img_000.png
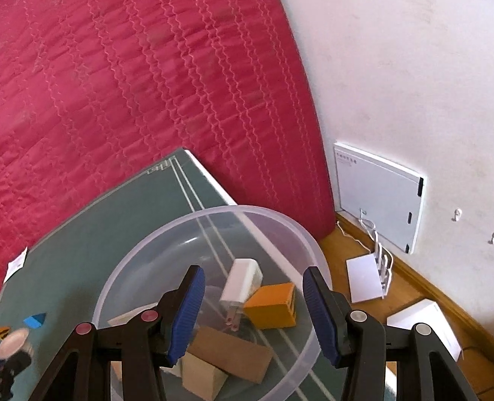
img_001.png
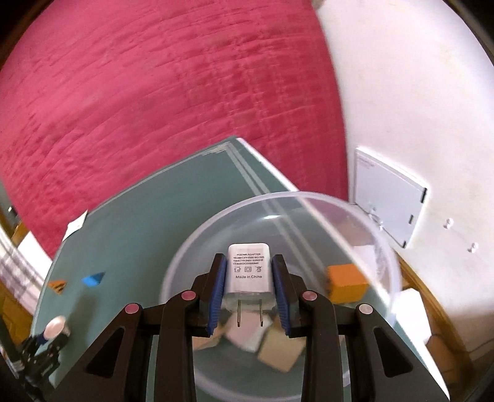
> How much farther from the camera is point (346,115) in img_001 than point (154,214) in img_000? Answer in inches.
13.0 in
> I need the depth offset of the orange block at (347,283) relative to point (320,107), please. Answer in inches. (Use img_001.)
-20.9 in
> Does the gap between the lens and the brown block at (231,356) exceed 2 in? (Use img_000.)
Yep
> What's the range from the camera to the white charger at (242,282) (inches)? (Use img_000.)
6.7 in
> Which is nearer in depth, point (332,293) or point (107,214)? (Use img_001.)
Point (332,293)
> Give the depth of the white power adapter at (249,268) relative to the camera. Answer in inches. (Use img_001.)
4.2 in
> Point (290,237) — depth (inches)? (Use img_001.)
8.7 in
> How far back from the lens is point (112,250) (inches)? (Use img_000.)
13.0 in
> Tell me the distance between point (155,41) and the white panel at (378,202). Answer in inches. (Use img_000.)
35.5 in
